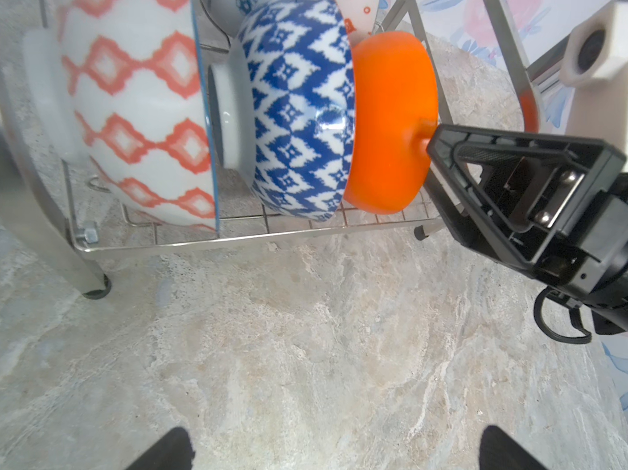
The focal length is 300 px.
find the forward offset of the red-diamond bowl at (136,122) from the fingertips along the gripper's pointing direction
About 4.9 cm along the axis.
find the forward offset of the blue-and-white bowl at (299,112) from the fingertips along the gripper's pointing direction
About 8.6 cm along the axis.
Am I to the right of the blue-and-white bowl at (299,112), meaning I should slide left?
Yes.
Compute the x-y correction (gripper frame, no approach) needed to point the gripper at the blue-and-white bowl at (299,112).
Aligning the claw with the blue-and-white bowl at (299,112) in the gripper's frame takes 1.6 cm to the left and 8.6 cm up.
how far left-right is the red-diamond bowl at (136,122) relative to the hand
6.7 cm to the left to line up with the red-diamond bowl at (136,122).
